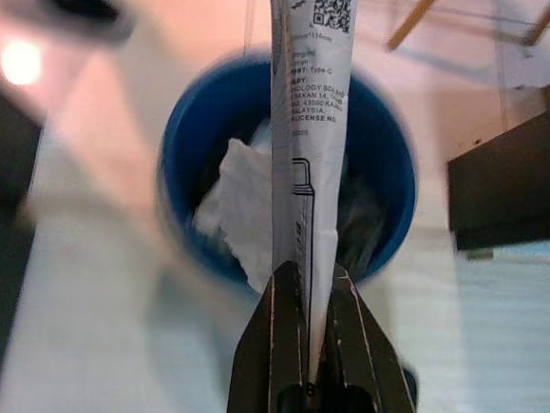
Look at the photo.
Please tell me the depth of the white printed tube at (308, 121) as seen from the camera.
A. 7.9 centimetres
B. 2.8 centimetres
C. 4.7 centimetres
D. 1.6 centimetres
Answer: A
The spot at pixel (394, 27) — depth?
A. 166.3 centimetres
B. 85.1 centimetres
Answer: B
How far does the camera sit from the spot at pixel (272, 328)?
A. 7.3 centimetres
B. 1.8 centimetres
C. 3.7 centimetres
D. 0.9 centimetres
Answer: A
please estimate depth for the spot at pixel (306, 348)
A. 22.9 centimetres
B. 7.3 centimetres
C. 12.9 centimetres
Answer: B
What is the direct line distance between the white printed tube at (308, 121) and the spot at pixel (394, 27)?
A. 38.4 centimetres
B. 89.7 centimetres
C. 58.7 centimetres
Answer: B
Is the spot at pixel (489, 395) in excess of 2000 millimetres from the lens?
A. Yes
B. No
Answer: B
